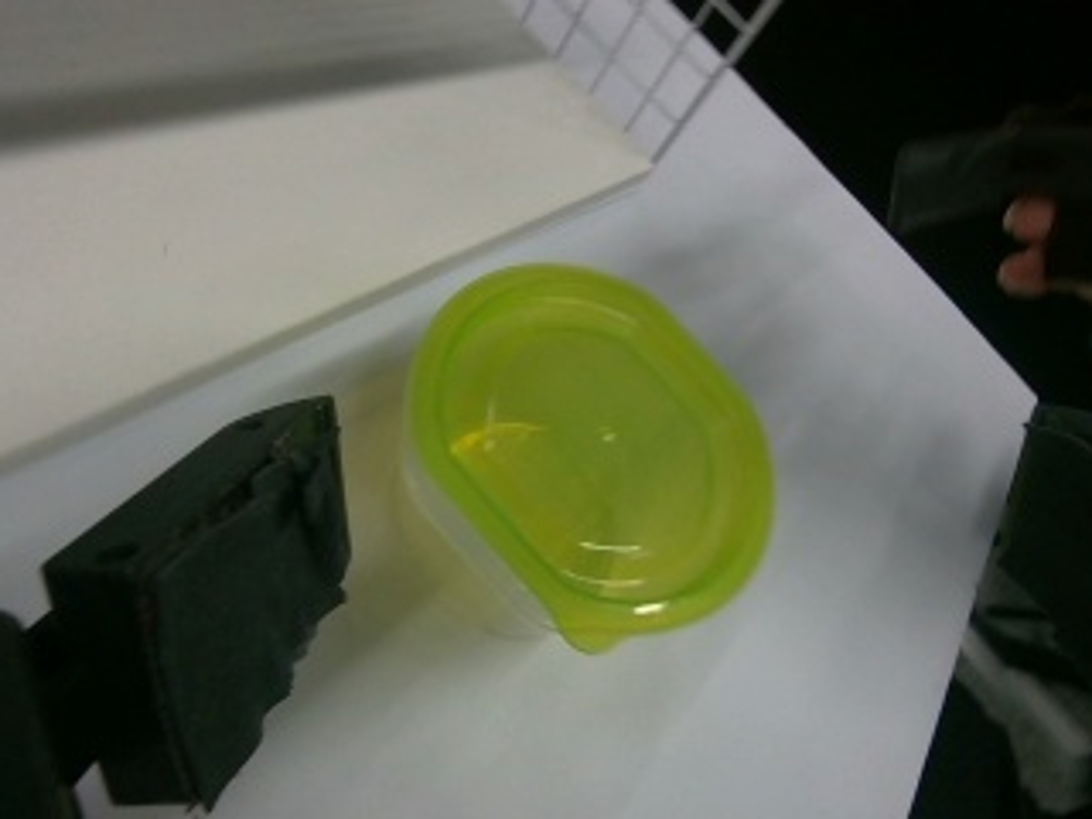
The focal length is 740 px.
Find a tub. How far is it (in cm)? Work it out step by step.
Location: (592, 455)
Opposite edges: (462, 291), (725, 600)
Apparent size = sqrt((725 - 462)**2 + (600 - 291)**2) = 406 px
Physical size ~ 10.1 cm
Depth = focal length * physical size / apparent size = 740 * 10.1 / 406 = 18.4 cm
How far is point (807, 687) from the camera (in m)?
0.261
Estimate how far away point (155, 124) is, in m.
0.223
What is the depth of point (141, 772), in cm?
6.2
